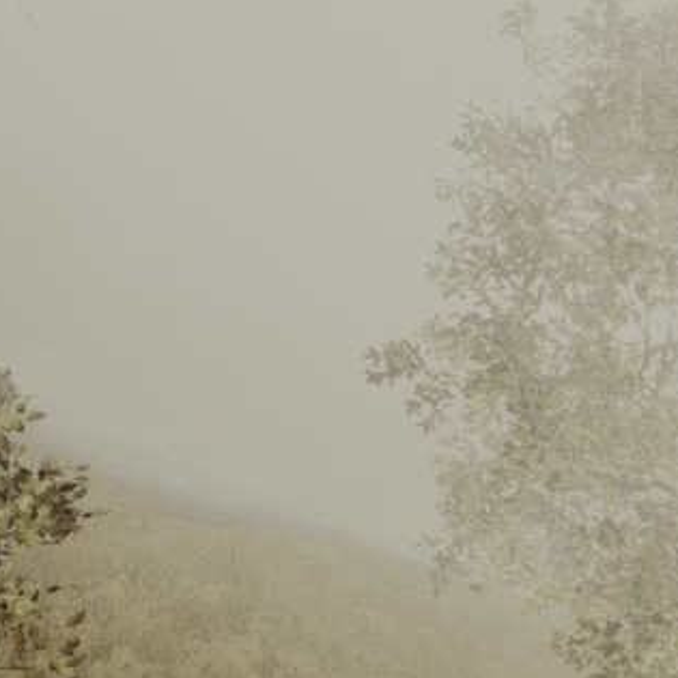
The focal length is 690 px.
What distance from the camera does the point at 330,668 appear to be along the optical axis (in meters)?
9.91

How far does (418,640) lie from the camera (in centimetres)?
1342

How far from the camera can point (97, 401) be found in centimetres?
3456

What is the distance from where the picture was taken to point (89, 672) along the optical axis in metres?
7.82

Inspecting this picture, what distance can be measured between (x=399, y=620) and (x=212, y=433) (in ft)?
88.1

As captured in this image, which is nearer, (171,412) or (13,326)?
(171,412)

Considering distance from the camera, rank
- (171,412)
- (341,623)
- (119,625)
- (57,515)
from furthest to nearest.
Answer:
(171,412) > (341,623) > (119,625) > (57,515)

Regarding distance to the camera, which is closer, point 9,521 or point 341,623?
point 9,521

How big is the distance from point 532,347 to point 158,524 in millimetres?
7936

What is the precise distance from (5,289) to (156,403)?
31.8 m

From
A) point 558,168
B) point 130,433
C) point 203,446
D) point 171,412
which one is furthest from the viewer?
point 171,412

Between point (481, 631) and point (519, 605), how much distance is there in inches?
112

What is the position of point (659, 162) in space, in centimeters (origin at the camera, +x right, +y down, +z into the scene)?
(384, -217, 828)

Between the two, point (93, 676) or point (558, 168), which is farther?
point (558, 168)

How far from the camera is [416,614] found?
13649 millimetres
